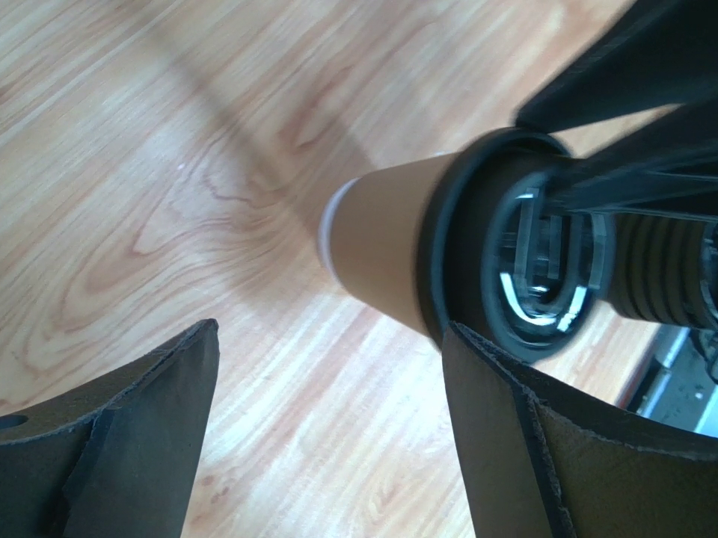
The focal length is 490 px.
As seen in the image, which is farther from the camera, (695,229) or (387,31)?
(695,229)

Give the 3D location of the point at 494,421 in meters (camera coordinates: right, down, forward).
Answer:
(0.028, 0.032, 0.101)

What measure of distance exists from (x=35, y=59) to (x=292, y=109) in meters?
0.099

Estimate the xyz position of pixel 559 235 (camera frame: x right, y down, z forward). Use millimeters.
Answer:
(68, -11, 170)

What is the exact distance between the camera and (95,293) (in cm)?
17.9

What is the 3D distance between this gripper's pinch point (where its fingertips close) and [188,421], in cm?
5.0

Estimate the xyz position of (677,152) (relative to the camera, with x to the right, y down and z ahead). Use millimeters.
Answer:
(81, -30, 127)

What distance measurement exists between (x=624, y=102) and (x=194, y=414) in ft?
0.532

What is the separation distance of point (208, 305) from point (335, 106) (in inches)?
4.30

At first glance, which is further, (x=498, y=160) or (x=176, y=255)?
(x=176, y=255)

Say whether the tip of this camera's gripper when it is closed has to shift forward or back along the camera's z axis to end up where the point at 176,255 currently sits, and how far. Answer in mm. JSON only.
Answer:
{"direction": "forward", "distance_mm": 47}

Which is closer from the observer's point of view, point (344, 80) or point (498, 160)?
point (498, 160)

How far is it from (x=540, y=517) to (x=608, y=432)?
2.0 centimetres

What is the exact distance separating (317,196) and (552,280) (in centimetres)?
11.1

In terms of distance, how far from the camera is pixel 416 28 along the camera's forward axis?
0.250 meters

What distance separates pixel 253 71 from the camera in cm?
20.4

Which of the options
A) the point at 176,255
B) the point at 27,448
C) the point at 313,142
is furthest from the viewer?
the point at 313,142

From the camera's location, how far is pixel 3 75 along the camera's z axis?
0.154 meters

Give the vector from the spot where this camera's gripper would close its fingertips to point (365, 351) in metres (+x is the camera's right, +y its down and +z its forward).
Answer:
(0.012, 0.024, 0.111)

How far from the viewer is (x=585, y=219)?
0.173 metres

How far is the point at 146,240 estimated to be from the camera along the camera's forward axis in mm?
188

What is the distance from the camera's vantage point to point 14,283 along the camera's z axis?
0.164 meters

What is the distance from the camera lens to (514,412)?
0.091m

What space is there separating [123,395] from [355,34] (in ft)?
0.661

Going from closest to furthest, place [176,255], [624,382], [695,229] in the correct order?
1. [176,255]
2. [695,229]
3. [624,382]

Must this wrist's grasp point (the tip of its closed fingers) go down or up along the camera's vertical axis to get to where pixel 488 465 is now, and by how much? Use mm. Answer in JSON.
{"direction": "down", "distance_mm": 22}

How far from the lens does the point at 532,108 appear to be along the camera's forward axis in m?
0.166
